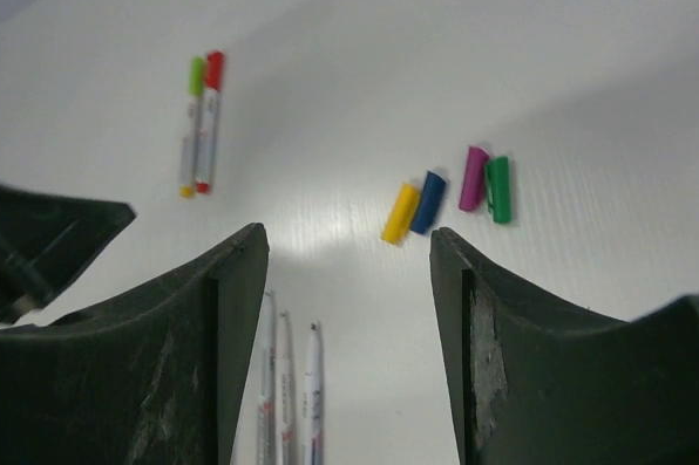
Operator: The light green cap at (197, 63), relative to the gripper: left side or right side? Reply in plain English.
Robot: The light green cap at (197, 63) lies to the gripper's left.
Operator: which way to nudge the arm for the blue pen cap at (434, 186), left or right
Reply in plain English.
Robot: To reach the blue pen cap at (434, 186), the hand has to go right.
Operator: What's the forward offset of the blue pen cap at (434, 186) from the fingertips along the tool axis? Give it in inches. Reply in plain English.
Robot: Measured along the approach axis, the fingertips are short of the blue pen cap at (434, 186) by 4.3 in.
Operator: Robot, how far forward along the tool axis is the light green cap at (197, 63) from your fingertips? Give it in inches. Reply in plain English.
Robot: Measured along the approach axis, the fingertips are short of the light green cap at (197, 63) by 11.5 in.
